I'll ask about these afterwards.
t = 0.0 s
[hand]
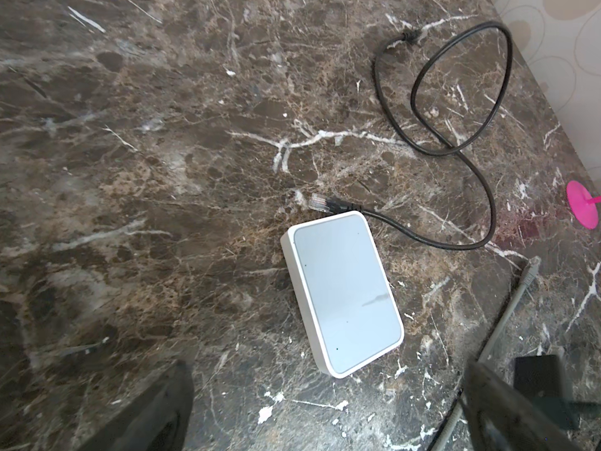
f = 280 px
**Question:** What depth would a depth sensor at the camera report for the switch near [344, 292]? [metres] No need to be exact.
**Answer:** 0.21 m

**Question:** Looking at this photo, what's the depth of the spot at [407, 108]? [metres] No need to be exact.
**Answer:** 0.32 m

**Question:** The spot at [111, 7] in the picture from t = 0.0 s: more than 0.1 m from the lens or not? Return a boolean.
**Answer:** true

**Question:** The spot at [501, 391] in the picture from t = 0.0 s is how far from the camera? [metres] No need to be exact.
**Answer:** 0.07 m

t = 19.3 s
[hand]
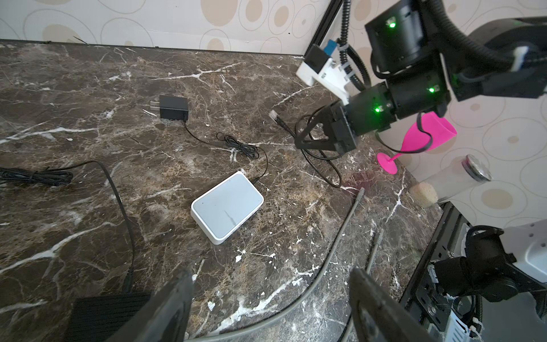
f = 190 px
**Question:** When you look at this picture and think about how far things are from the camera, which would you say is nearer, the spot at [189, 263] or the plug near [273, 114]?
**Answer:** the spot at [189, 263]

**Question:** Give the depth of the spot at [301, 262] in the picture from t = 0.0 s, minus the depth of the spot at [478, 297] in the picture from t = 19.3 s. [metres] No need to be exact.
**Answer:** -0.22 m

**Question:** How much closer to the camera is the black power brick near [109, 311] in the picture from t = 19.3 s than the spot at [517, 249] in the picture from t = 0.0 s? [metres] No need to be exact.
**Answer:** 0.13 m

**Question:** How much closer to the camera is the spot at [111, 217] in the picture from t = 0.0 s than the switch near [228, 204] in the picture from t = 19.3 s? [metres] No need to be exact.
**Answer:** 0.11 m

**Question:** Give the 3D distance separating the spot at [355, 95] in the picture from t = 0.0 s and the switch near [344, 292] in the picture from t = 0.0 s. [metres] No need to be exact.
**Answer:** 0.20 m

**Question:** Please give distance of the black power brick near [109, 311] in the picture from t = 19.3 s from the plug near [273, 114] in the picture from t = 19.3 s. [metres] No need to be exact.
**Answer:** 0.44 m

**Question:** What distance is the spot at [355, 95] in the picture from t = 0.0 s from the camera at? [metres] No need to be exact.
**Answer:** 0.30 m

